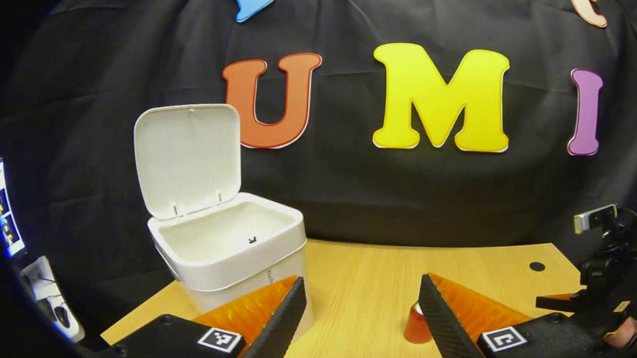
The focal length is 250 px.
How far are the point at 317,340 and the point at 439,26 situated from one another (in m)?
0.831

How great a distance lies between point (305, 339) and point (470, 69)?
75.4 cm

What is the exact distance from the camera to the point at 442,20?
441mm

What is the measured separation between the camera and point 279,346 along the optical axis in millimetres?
90

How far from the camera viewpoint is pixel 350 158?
60.2 centimetres

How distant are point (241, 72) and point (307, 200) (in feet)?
1.486

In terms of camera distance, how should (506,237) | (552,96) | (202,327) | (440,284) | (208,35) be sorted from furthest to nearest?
(208,35) > (506,237) > (552,96) > (440,284) > (202,327)

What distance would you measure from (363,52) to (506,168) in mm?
491

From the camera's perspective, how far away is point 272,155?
0.658 metres

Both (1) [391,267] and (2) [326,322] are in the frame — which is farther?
(1) [391,267]

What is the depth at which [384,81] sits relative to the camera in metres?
0.530

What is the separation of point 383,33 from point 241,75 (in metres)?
0.404

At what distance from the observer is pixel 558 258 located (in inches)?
16.56

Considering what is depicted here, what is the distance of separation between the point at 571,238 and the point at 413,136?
66.1cm

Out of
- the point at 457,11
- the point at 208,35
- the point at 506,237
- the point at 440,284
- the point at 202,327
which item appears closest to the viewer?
the point at 202,327

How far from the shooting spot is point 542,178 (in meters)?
0.447

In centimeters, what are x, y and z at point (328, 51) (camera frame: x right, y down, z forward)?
(1.0, -36.7, 55.2)

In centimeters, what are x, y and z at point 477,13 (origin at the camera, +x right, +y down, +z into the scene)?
(38.1, -50.5, 40.4)

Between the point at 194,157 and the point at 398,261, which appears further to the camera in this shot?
the point at 398,261

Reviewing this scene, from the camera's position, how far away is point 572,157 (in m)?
0.395

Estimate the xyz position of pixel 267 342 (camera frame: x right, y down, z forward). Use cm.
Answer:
(-2.6, 7.6, 8.0)

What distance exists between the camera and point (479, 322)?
7.0cm
